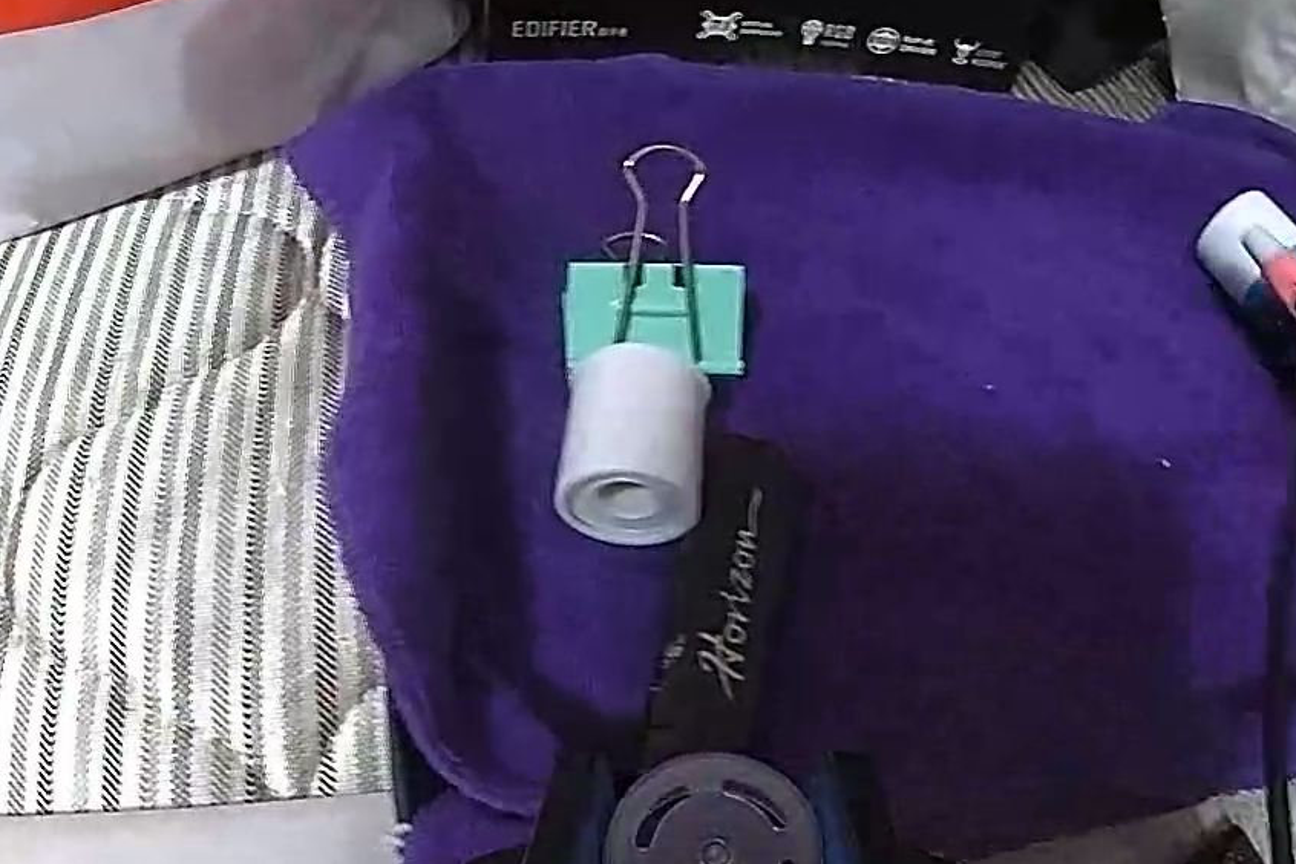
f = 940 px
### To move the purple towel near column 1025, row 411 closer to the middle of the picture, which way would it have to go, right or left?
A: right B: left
B

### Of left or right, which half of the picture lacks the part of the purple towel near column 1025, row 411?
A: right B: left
B

